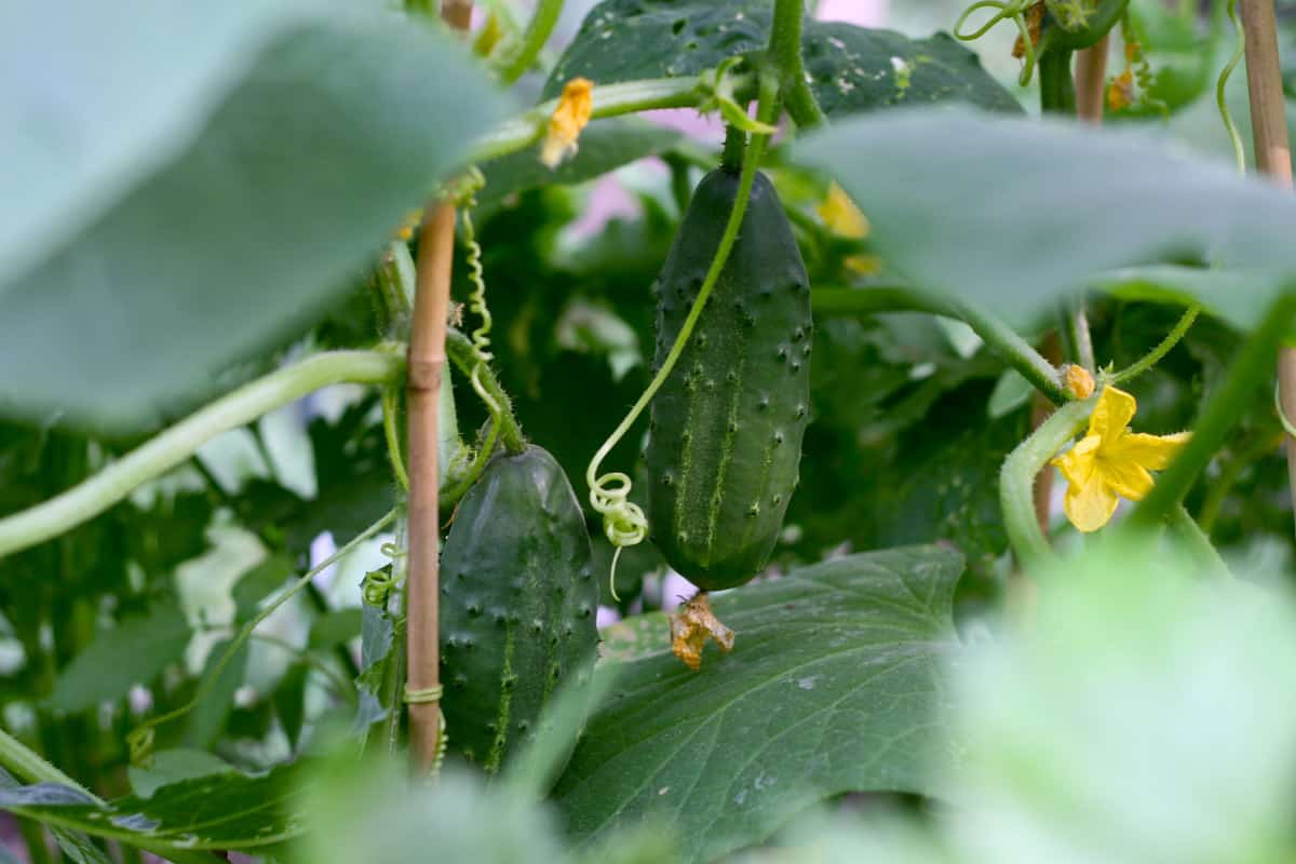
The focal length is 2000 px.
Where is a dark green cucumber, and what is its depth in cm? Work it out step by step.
Pixel: (727, 390)
Opposite edges: (712, 589), (734, 176)
Span in pixels = sqrt((734 - 712)**2 + (589 - 176)**2) = 414 px
True span ~ 11.0 cm
Depth = focal length * true span / span in pixels = 2000 * 11.0 / 414 = 53.1 cm
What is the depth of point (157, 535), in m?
0.794
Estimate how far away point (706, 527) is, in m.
0.533
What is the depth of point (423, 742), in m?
0.449
